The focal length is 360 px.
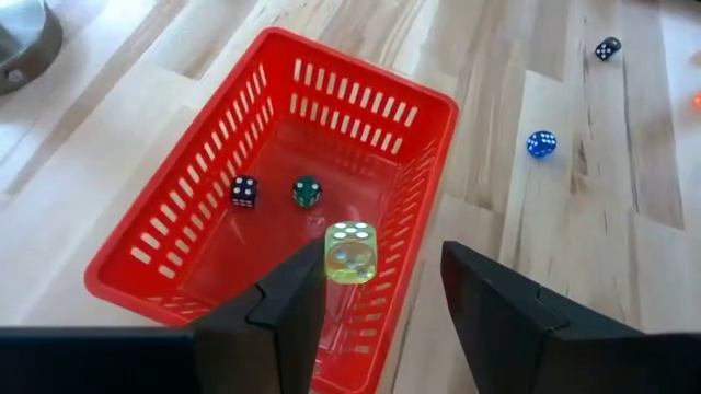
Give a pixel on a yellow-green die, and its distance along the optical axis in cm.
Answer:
[351,251], 9.9 cm

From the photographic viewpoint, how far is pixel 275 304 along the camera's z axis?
0.067 meters

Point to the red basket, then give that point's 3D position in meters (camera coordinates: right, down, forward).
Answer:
[274, 174], at (-0.048, -0.016, 0.217)

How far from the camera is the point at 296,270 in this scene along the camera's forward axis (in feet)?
0.274

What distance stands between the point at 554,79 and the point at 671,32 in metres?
0.175

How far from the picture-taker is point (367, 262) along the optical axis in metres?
0.099

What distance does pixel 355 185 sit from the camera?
8.76 inches

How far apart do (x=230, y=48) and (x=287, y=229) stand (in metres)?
0.146

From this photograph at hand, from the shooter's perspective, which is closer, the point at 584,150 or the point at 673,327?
the point at 673,327

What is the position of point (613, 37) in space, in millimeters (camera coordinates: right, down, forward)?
(249, -155, 335)

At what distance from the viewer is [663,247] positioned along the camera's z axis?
0.241 metres

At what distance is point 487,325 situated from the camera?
7.8cm

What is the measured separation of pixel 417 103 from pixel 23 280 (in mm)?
220

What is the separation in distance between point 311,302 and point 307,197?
0.126m

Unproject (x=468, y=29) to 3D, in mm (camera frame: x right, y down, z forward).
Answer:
(100, -149, 306)

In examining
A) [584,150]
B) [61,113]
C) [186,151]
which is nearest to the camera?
[186,151]

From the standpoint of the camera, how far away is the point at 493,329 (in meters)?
0.075

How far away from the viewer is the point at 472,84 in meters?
0.278

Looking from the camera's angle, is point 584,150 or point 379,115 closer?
point 379,115
